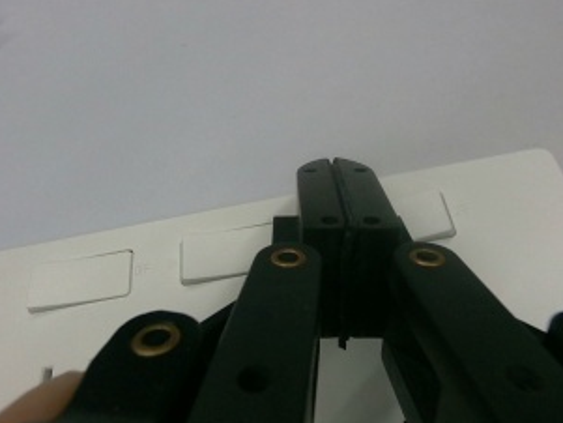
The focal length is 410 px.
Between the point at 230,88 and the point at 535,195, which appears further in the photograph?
the point at 230,88

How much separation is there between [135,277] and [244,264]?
3.1 centimetres

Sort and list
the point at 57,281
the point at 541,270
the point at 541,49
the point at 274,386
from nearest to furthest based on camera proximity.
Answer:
the point at 274,386 → the point at 541,270 → the point at 57,281 → the point at 541,49

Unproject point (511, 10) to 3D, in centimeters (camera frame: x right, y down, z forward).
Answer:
(10.0, -8.7, 17.0)

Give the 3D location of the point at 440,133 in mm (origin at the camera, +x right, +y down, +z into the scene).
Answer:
(58, -28, 146)

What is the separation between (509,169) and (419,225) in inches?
1.24

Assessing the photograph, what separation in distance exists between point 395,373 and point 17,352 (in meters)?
0.097

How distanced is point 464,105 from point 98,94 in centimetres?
16.0

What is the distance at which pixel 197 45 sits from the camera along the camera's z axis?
0.642 ft

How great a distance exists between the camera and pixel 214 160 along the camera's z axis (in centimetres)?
15.9

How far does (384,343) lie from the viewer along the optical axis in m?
0.086

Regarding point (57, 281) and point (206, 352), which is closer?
point (206, 352)

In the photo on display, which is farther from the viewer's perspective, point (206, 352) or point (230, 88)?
point (230, 88)

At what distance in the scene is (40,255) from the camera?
12.4cm

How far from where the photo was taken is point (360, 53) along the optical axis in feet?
0.569

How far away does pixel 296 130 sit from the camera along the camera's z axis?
0.159 meters

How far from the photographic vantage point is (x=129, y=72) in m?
0.195

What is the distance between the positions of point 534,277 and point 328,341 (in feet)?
0.173

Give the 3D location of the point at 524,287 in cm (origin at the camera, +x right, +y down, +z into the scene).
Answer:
(5.9, 1.8, 9.5)

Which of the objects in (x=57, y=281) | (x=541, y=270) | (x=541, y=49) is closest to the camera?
(x=541, y=270)

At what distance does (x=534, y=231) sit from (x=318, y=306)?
0.067 m

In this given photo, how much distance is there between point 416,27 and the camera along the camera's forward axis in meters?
0.176

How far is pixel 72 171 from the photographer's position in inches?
6.72
